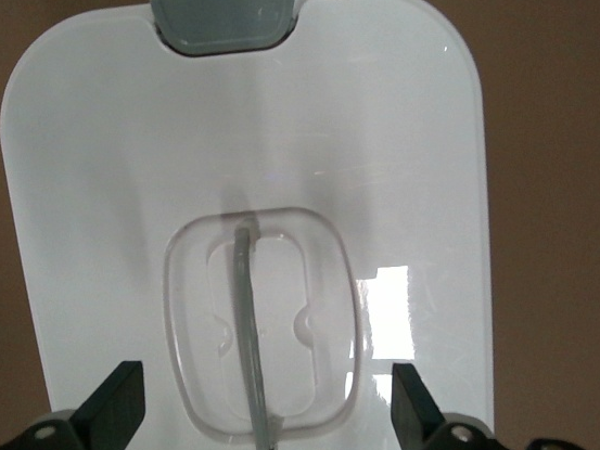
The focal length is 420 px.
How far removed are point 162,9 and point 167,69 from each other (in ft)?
0.082

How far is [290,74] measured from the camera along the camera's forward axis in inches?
7.57

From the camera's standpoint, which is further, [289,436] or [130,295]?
[289,436]

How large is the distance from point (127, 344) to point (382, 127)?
0.571ft

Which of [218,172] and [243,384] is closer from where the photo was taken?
[218,172]

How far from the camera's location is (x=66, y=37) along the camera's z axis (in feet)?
0.615

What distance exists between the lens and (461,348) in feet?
0.739

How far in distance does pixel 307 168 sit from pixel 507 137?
0.716 ft

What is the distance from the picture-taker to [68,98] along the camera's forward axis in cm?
19.2

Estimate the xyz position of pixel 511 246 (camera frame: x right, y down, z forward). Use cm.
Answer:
(17.7, 1.8, 35.3)

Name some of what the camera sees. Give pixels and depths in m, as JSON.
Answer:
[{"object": "thin grey handle", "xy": [249, 332], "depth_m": 0.226}]

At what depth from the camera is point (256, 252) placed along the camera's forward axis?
0.220 m

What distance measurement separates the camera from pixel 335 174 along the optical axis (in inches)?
8.08

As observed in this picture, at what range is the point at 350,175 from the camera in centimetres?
20.6

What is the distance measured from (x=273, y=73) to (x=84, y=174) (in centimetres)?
10.2

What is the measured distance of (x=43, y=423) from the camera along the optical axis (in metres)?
0.107

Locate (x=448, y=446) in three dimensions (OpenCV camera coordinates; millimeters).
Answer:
(36, 53, 100)

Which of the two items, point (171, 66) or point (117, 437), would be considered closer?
point (117, 437)
